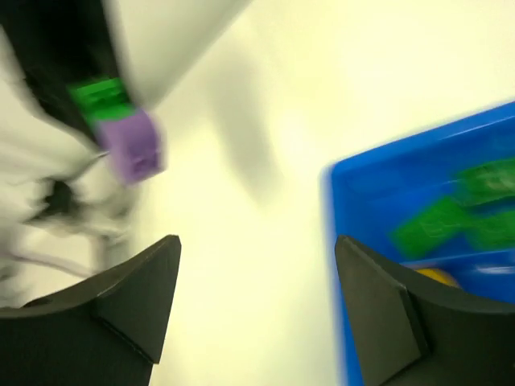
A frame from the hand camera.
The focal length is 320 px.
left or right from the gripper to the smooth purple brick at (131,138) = left
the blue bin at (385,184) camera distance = 11.9 inches
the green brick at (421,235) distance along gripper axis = 3.0 inches
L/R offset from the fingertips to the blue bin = right by 4.8 inches
